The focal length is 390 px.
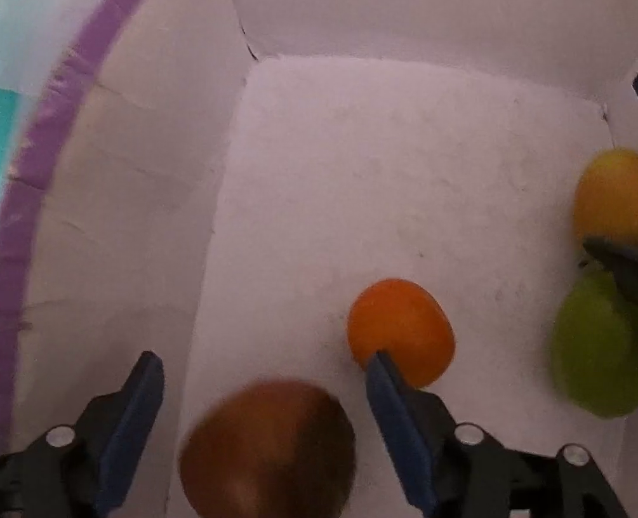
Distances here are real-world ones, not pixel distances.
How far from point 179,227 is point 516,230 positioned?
0.164m

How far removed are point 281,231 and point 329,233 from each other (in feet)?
0.077

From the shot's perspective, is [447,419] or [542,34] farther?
[542,34]

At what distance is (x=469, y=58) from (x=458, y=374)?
0.179 metres

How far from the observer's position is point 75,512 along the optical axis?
4.7cm

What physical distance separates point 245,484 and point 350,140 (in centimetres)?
16.7

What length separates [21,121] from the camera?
100 mm

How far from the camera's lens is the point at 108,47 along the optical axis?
0.100 m

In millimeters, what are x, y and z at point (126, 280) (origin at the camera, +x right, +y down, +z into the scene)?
(-69, 8, 128)

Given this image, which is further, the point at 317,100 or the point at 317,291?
the point at 317,100

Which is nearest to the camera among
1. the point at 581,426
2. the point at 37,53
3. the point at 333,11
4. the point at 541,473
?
the point at 541,473

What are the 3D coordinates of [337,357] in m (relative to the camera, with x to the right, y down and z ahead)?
(0.009, 0.044, 0.174)

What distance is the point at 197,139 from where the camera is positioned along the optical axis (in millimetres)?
168

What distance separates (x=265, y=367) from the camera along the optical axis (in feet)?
0.571

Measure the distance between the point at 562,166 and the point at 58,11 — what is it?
256 millimetres

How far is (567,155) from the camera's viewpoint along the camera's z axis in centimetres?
19.3

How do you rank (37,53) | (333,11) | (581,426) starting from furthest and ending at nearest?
1. (333,11)
2. (581,426)
3. (37,53)

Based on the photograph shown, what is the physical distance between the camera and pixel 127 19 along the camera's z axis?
4.07 inches

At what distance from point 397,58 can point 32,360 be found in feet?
0.769

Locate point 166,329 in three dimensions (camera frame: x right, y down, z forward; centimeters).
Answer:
(-6.5, 3.1, 15.8)

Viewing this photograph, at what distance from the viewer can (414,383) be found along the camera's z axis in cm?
14.3

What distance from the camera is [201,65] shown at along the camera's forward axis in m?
0.157

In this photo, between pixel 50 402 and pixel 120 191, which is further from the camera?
pixel 120 191
